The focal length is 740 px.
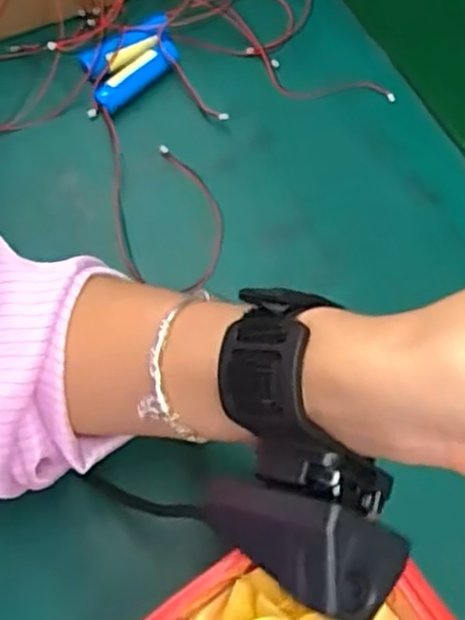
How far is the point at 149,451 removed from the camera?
0.38 metres

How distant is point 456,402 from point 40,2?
42.4 centimetres

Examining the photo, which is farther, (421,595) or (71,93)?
(71,93)

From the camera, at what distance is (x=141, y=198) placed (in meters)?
0.47

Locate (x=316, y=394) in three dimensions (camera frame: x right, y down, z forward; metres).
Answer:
(0.026, 0.024, 0.233)

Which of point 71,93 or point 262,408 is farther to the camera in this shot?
point 71,93

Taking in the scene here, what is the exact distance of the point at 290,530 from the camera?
24.2 cm

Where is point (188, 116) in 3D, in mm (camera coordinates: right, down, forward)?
(-30, -133, 493)

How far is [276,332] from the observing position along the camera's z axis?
240mm

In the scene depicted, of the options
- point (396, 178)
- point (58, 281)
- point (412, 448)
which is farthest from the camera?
point (396, 178)

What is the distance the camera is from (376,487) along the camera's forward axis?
0.26 meters

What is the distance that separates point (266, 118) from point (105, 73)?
0.383 ft

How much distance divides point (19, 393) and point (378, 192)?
272mm

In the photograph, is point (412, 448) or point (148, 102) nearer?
point (412, 448)

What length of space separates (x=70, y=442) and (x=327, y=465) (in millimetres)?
136

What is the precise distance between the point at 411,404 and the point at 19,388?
171mm

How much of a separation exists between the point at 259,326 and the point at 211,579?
135 millimetres

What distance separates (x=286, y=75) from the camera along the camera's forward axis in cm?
50.8

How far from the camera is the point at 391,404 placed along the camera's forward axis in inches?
8.32

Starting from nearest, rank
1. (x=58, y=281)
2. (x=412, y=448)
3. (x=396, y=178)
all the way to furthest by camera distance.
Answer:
1. (x=412, y=448)
2. (x=58, y=281)
3. (x=396, y=178)

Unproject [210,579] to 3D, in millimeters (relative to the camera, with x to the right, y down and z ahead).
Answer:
(-9, 107, 333)

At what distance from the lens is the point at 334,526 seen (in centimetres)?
22.8

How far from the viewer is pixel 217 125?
19.41 inches
